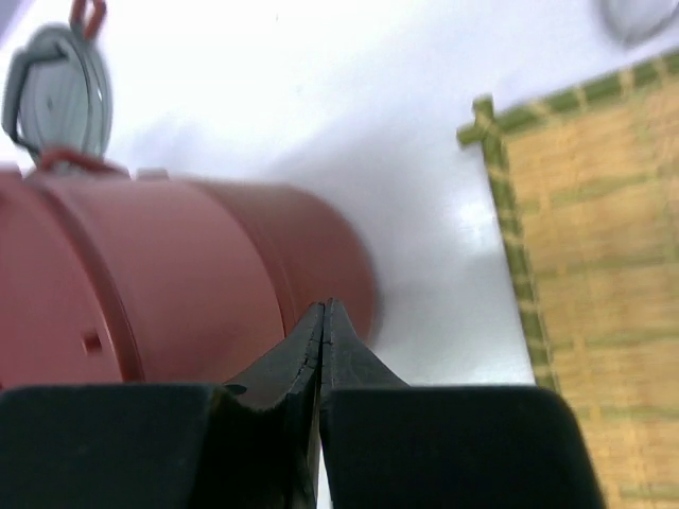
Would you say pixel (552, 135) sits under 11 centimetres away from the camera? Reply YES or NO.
NO
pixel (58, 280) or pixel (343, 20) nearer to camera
pixel (58, 280)
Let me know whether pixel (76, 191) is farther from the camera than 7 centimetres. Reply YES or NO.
YES
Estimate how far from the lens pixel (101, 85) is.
36.6 centimetres
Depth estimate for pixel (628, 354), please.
18.6 centimetres
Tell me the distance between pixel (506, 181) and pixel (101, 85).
35.6 centimetres
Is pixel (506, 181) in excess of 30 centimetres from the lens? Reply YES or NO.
NO
